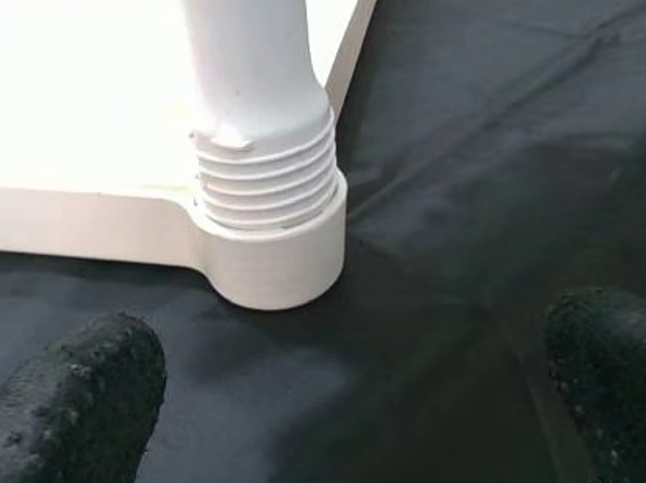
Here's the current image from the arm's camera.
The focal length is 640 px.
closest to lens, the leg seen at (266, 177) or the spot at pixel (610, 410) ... the spot at pixel (610, 410)
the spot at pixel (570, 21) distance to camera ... 43.1 cm
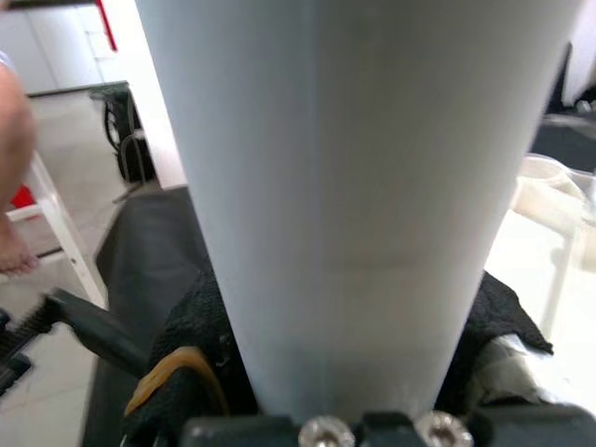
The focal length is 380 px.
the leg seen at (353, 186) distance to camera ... 4.6 cm
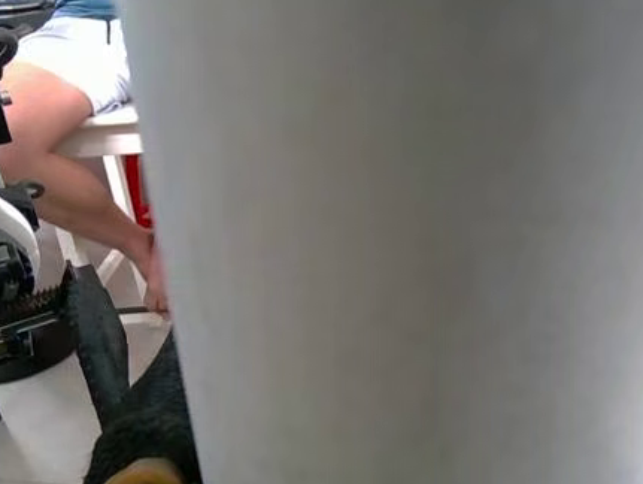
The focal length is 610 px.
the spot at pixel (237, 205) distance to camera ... 4.9 cm
